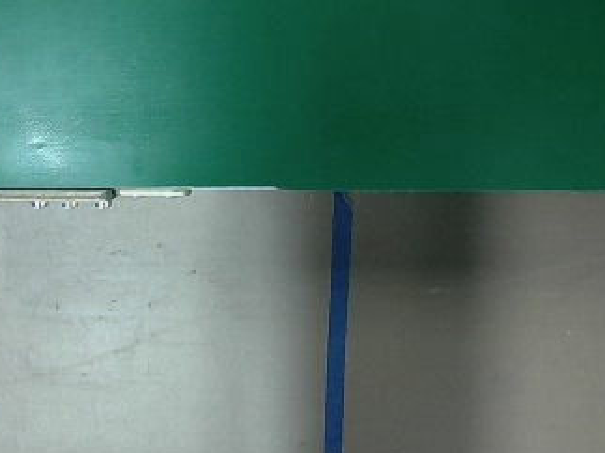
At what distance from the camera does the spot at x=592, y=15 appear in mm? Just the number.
372

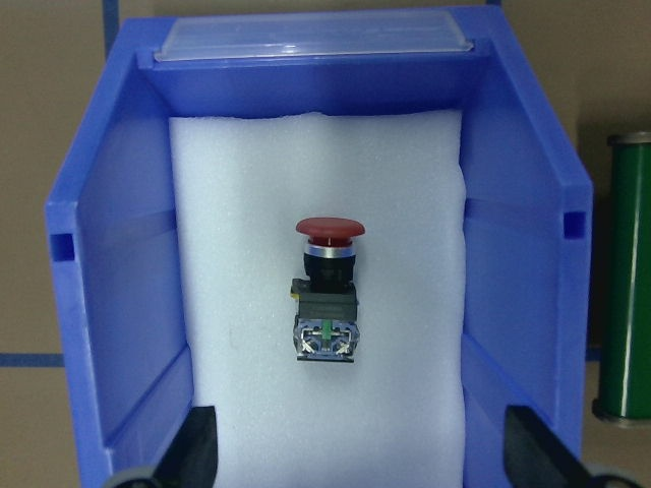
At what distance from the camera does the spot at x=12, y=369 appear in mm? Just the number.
324

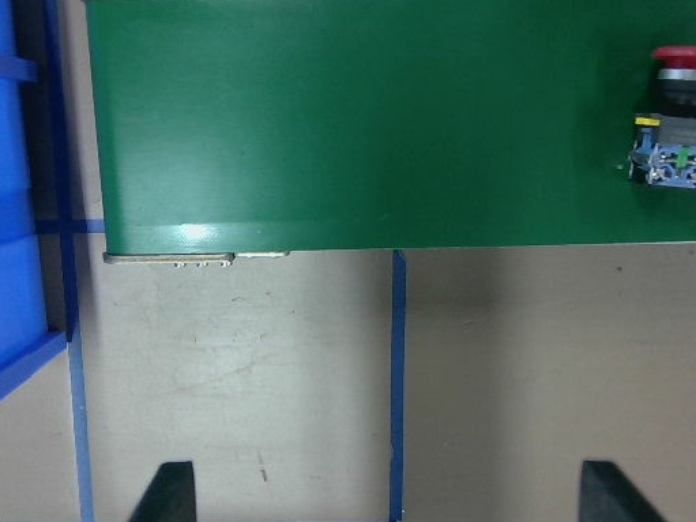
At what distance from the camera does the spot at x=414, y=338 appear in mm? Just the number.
470

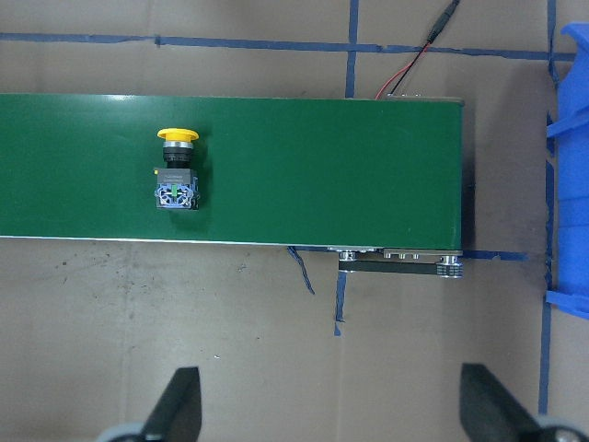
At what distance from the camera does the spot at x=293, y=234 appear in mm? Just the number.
432

